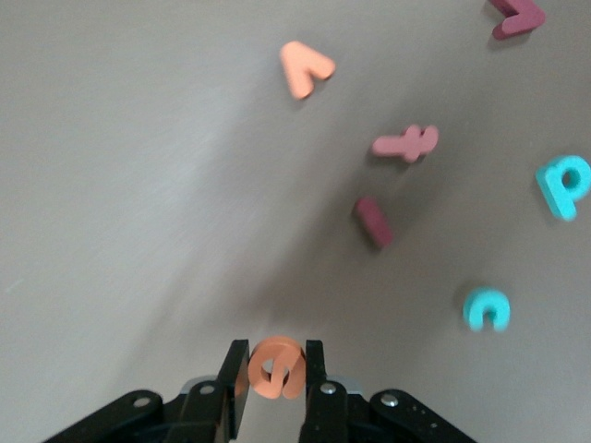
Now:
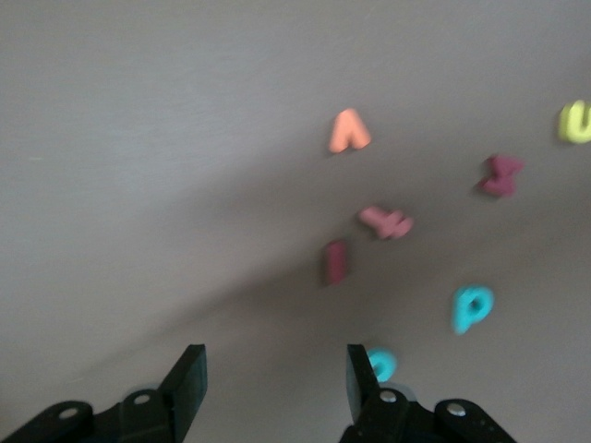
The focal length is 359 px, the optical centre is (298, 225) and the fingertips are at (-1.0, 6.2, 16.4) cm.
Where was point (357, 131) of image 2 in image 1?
[313, 62]
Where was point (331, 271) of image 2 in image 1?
[376, 232]
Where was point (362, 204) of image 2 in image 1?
[368, 139]
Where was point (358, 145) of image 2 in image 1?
[324, 76]
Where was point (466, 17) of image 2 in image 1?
out of view
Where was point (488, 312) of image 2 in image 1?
[589, 180]
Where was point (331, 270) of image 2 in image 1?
[374, 230]
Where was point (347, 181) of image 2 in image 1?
[336, 123]
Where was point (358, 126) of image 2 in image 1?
[311, 57]
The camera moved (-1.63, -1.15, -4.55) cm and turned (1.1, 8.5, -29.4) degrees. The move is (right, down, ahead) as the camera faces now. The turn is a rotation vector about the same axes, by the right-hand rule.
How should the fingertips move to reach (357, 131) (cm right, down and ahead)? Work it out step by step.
In image 1: (313, 62)
Lens distortion: small
Corrected for the turn = (313, 62) rotated by (-1.1, -8.5, 29.4) degrees = (337, 86)
Shift in y = 86 - 131 = -45 px
Pixels from centre = 86 - 225 = -139 px
Depth = (focal length × move down - pixels from centre × move ahead) / shift = (359 × (-1.15) - (-139) × (-4.55)) / (-45) = (-412.85 - 632.45) / (-45) = -1045.3 / (-45) = 23.2 cm
Right of the camera = (x - centre x) × depth / focal length = (357 - 298) × 23.2 / 359 = 3.8 cm
Down from the camera = (y - centre y) × depth / focal length = (131 - 225) × 23.2 / 359 = -6.1 cm
From the fingertips = (right, down, depth) - fingertips = (3.8, -6.1, 23.2) - (-1.0, 6.2, 16.4) = (4.8, -12.3, 6.8) cm
If I closed now, would that point be between the fingertips? no
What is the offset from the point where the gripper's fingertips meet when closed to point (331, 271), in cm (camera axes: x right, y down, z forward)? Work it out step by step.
In image 1: (376, 232)
Lens distortion: small
Corrected for the turn = (376, 232) rotated by (-1.1, -8.5, 29.4) degrees = (309, 262)
Shift in x = 309 - 331 = -22 px
Pixels from centre = 309 - 298 = 11 px
Depth = (focal length × move right - pixels from centre × move ahead) / shift = (359 × (-1.63) - 11 × (-4.55)) / (-22) = (-585.17 - (-50.05)) / (-22) = -535.12 / (-22) = 24.3 cm
Right of the camera = (x - centre x) × depth / focal length = (331 - 298) × 24.3 / 359 = 2.2 cm
Down from the camera = (y - centre y) × depth / focal length = (271 - 225) × 24.3 / 359 = 3.1 cm
From the fingertips = (right, down, depth) - fingertips = (2.2, 3.1, 24.3) - (-1.0, 6.2, 16.4) = (3.2, -3.1, 7.9) cm
If I closed now, would that point be between the fingertips? no
